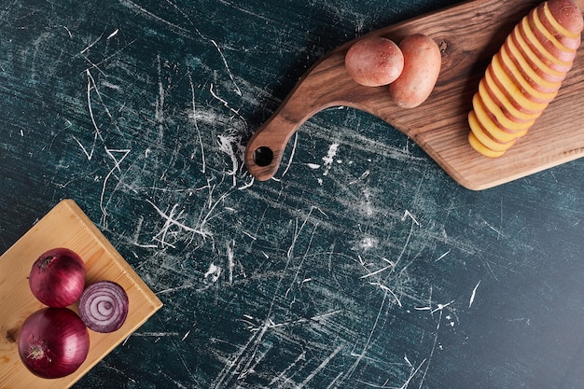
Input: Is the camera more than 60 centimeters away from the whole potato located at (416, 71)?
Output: yes
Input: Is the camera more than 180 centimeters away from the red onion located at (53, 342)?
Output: no
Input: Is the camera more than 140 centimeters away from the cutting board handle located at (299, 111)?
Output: no
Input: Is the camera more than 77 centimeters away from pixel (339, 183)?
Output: yes
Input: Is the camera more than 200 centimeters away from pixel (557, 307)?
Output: no
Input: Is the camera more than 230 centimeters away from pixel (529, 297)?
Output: no
